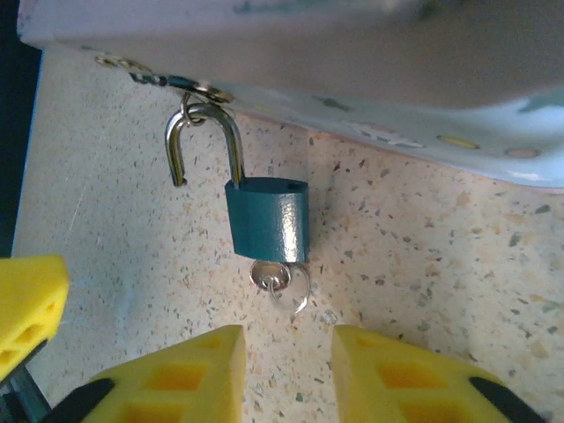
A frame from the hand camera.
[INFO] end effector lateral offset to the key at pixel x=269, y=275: Left by 0.007 meters
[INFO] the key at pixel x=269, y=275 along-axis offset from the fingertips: 0.033 meters
